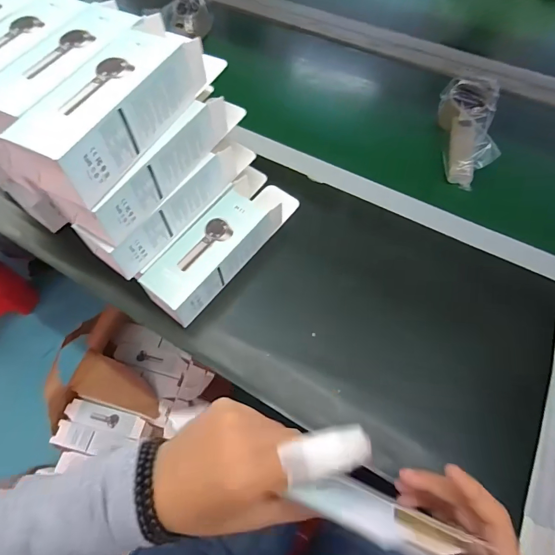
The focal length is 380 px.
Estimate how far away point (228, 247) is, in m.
0.453
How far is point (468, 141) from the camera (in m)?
0.532
